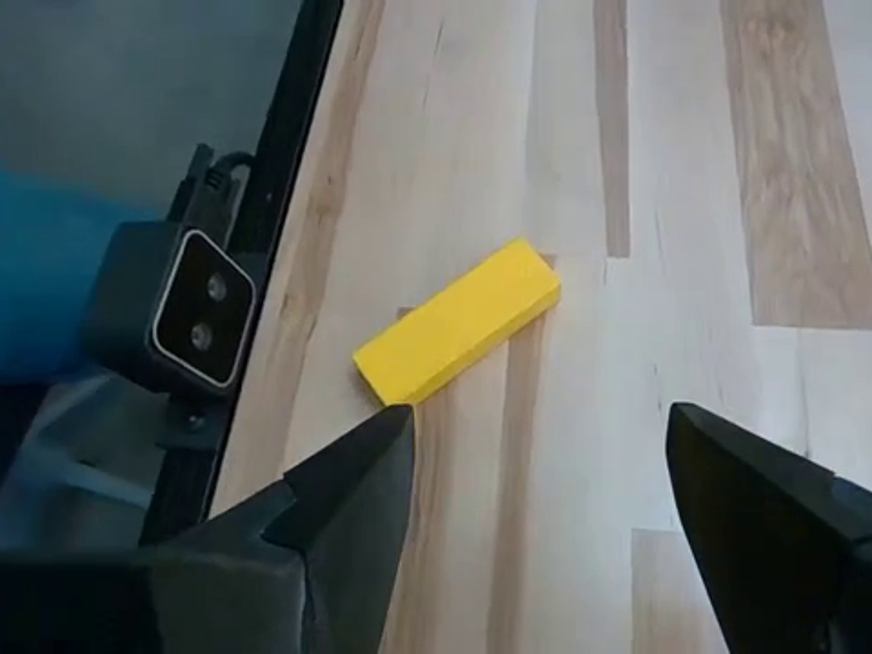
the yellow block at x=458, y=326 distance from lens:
20.5 centimetres
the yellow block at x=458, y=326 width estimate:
2.8 centimetres
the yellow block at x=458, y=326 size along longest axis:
7.6 centimetres
